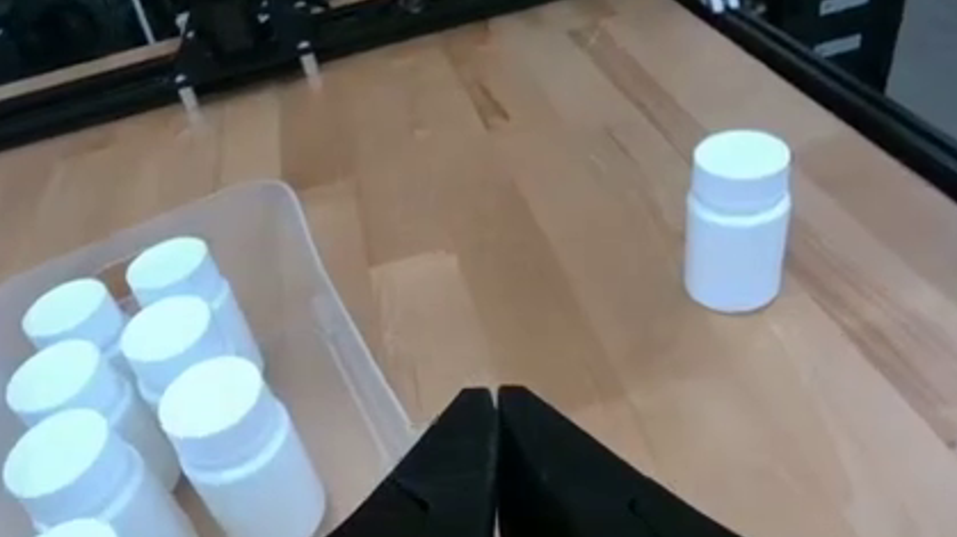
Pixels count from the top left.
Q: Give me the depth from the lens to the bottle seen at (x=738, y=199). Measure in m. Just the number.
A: 0.289
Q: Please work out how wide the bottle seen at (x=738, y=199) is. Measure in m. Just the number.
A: 0.038
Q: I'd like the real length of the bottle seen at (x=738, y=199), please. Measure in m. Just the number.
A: 0.078
